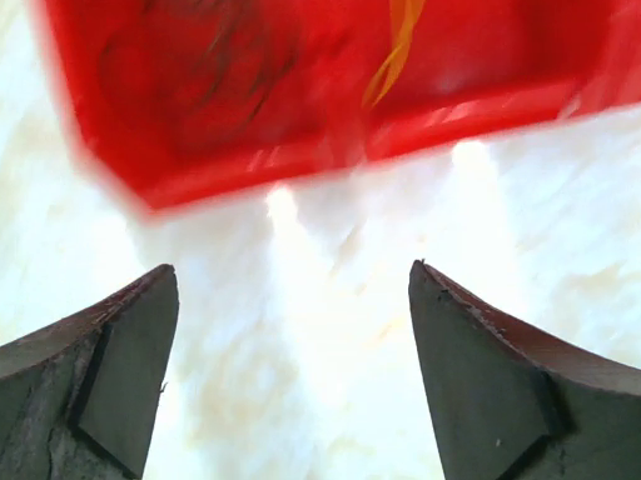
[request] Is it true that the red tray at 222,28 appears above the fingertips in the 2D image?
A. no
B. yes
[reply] B
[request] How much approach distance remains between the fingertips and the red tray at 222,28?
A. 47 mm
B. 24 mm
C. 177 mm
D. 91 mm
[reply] C
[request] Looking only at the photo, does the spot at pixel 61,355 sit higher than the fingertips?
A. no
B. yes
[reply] A
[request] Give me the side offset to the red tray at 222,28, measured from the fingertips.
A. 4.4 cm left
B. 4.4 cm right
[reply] A
